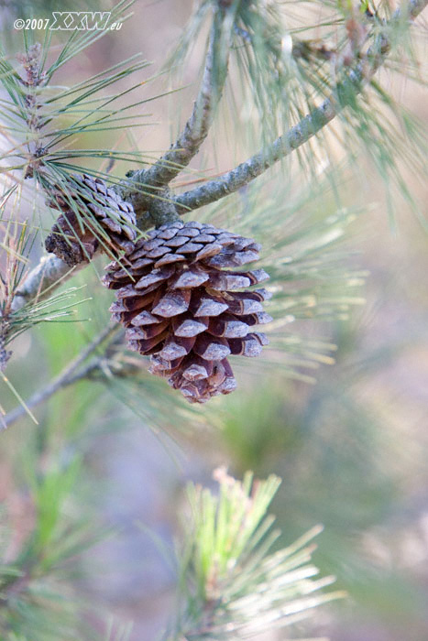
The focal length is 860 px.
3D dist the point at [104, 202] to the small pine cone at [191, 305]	2.3 in
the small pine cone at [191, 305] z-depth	14.7 in
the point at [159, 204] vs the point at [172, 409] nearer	The point at [159, 204]
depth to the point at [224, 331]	14.7 in
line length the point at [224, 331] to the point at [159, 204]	2.5 in
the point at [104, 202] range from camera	13.9 in
